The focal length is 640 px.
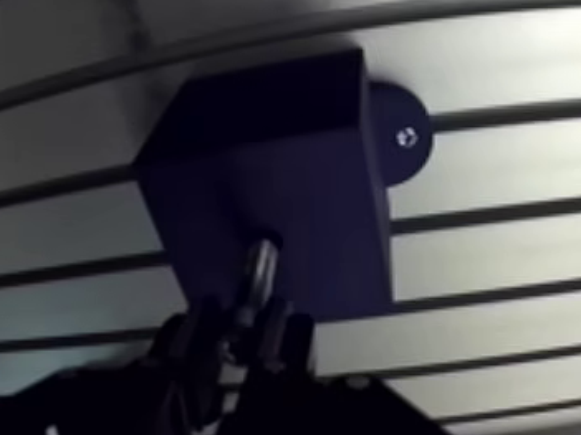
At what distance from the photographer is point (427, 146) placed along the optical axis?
25.0cm

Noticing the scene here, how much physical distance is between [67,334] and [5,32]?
181 mm

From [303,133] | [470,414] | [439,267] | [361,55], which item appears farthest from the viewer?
[470,414]

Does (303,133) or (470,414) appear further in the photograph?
(470,414)

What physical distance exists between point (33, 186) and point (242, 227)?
149 millimetres

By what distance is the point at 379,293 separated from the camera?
220 millimetres

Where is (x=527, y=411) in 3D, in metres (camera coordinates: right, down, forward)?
(0.146, 0.120, 0.361)

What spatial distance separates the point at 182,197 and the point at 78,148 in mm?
101

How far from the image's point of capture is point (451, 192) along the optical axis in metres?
0.28

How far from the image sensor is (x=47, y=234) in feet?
1.02

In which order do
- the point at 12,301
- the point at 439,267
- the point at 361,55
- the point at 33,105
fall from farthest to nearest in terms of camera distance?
the point at 12,301, the point at 439,267, the point at 33,105, the point at 361,55

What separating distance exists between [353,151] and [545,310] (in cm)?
17.8

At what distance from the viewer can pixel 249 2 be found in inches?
9.27

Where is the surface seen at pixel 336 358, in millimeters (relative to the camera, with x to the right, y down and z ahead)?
(25, 77, 343)

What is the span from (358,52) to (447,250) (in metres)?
0.11

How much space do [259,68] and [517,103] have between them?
0.11 m

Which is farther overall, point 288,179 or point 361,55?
point 361,55

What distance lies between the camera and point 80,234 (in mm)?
309

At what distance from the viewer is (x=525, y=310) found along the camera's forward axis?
31.1 centimetres

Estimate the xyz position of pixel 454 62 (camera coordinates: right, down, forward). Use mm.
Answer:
(64, -62, 241)

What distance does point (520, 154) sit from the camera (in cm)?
26.1

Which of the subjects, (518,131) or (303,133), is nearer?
(303,133)

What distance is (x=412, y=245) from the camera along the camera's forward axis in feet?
0.97
